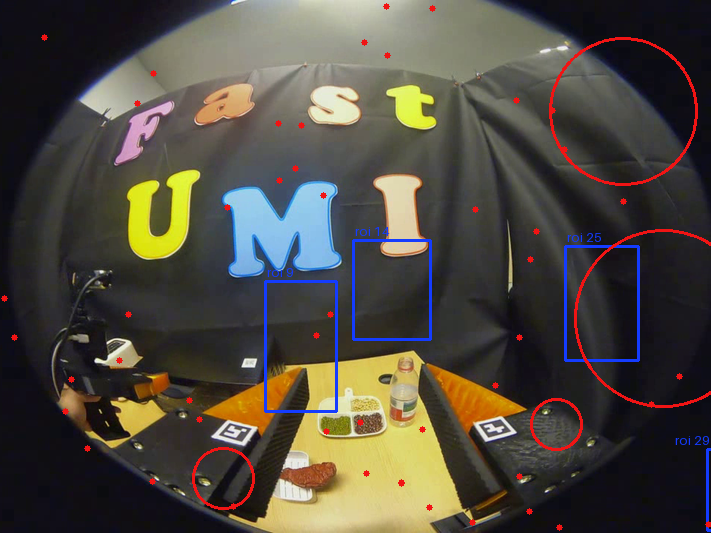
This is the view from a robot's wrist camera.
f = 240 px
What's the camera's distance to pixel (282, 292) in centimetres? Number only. 68.2
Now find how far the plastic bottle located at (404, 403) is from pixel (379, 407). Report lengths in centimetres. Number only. 12.1
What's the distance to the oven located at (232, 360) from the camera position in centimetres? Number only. 43.7
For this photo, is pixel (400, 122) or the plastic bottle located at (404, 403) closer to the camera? plastic bottle located at (404, 403)
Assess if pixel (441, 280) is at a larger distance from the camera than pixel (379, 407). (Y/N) Y.
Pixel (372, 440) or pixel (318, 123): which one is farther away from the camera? pixel (318, 123)
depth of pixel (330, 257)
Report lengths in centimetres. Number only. 69.6
